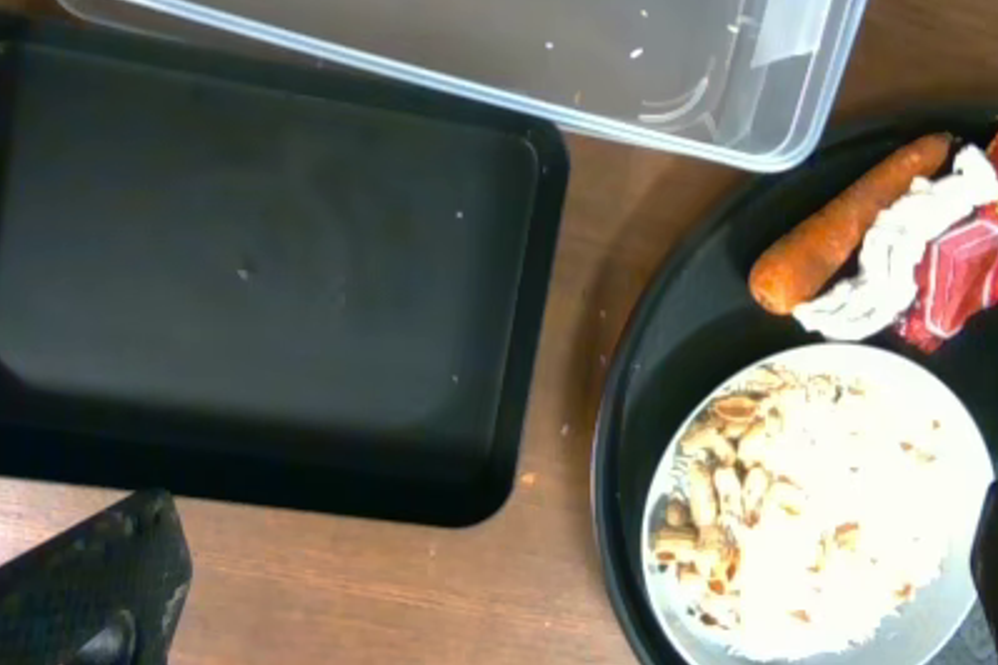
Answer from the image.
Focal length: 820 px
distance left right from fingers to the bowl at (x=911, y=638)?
right: 0.170 m
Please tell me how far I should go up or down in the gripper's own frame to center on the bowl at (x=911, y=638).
down: 0.301 m
